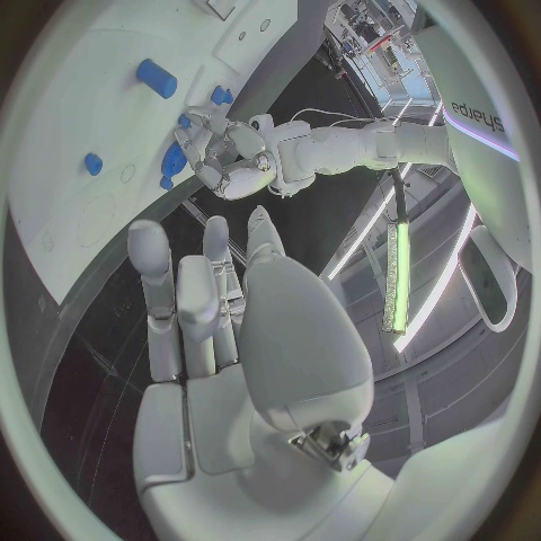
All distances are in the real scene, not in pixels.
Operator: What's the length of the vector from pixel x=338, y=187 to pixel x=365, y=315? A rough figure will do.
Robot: 2.46 m
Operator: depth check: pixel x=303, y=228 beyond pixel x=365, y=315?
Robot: no
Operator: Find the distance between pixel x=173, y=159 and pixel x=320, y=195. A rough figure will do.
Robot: 1.18 m
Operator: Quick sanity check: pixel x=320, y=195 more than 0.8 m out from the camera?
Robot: yes
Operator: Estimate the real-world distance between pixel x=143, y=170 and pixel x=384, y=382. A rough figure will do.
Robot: 2.21 m
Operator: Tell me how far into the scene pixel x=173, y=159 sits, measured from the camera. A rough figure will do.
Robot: 0.21 m
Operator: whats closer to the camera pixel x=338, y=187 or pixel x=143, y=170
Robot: pixel x=143, y=170
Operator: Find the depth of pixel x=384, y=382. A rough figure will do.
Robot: 1.25 m
